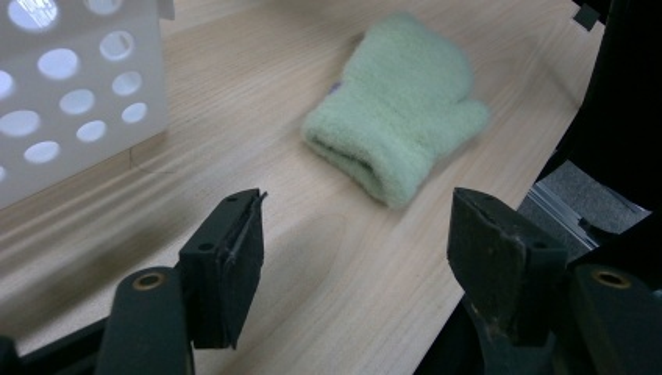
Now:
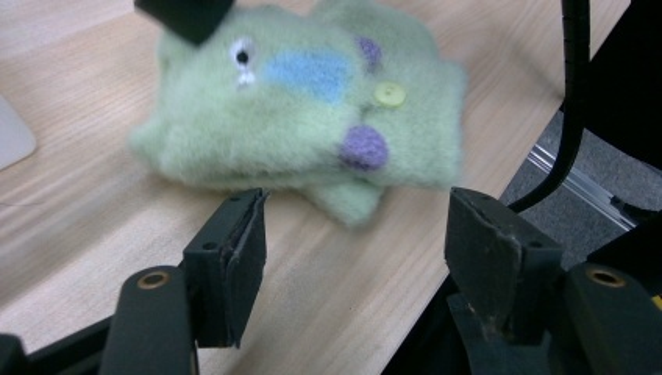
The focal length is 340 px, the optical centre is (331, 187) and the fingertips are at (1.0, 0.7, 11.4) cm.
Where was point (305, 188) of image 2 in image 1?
[363, 173]
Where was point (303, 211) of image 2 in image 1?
[356, 193]
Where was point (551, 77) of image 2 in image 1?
[570, 88]
